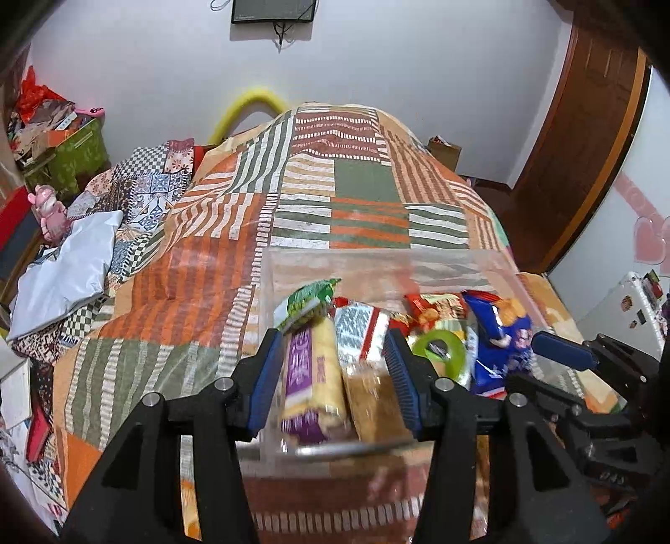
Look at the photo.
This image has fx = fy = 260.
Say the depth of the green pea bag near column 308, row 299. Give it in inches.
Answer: Its depth is about 7.3 inches.
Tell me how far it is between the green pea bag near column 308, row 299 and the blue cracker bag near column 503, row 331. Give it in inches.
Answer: Around 6.4 inches.
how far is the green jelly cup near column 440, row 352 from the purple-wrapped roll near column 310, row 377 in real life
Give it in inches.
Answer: I get 3.6 inches.
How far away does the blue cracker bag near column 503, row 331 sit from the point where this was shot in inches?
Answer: Around 7.0 inches.
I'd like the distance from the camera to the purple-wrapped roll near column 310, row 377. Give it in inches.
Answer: 5.8 inches from the camera.
